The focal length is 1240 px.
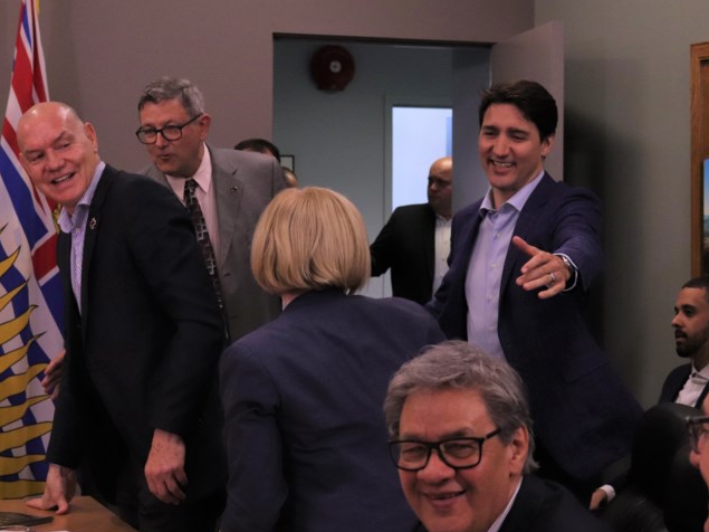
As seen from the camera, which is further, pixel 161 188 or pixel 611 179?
pixel 611 179

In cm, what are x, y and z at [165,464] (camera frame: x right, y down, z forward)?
(-43, 45, 285)

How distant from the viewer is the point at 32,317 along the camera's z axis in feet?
15.1

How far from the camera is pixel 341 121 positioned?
8.44 metres

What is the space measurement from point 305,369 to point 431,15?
3.26 m

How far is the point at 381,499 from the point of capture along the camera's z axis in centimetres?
230

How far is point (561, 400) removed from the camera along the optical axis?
10.8 feet

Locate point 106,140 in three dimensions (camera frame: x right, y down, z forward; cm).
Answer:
(-98, -50, 494)

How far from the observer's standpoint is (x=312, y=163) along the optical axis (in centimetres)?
836

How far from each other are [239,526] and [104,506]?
876mm

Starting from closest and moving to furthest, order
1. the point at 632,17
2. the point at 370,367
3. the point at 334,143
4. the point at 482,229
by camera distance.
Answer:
the point at 370,367 → the point at 482,229 → the point at 632,17 → the point at 334,143

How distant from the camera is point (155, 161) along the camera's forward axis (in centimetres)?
389

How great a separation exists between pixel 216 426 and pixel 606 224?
2262mm

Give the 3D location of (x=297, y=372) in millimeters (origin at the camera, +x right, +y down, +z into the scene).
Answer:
(-104, 195, 2272)

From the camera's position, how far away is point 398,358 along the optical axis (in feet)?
7.77

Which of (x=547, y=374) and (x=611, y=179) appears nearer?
(x=547, y=374)

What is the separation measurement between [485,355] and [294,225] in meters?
0.64

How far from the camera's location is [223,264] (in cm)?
392

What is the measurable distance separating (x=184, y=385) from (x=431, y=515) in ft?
4.14

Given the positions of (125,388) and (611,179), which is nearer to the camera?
(125,388)

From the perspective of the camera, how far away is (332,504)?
7.49 ft

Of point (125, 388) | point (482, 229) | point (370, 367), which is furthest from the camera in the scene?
point (482, 229)

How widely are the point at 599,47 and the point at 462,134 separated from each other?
2.88ft
